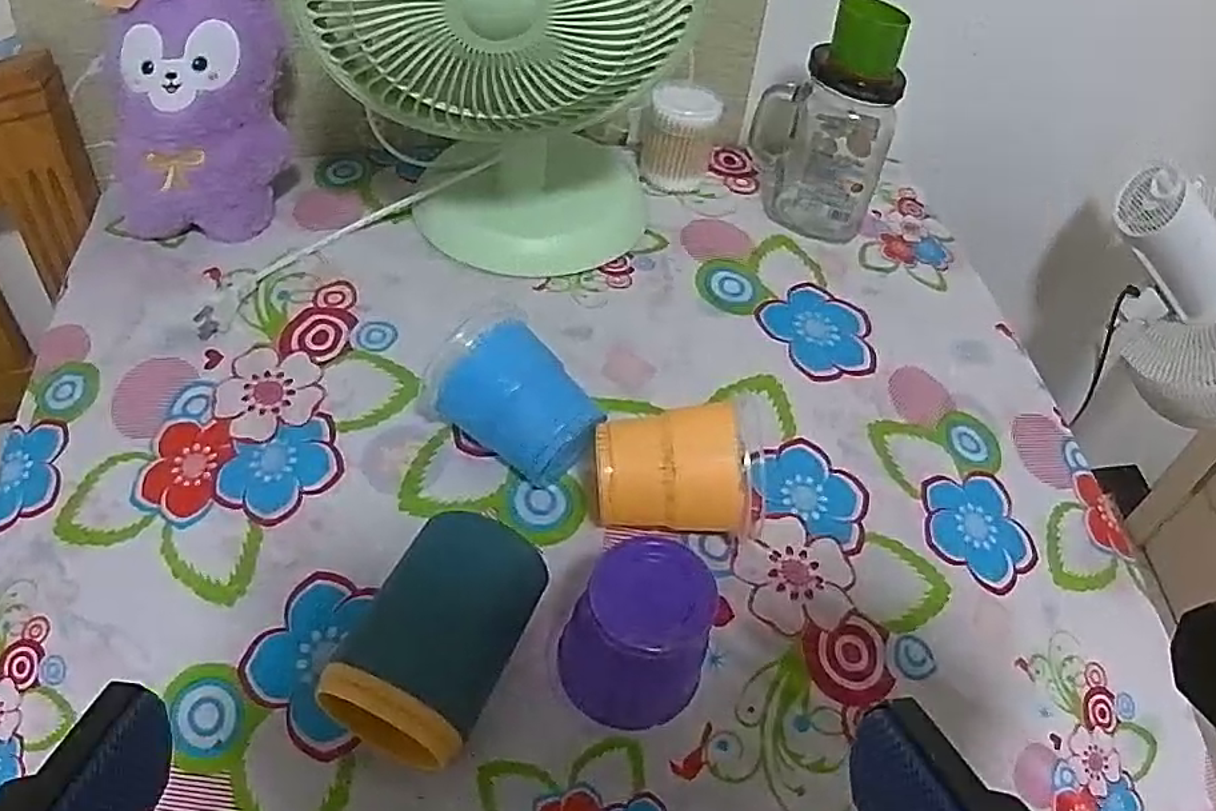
[INFO] the small round container @ (x=642, y=618) width, estimated: 2.3 in
[INFO] lens-to-green lid distance: 18.3 in
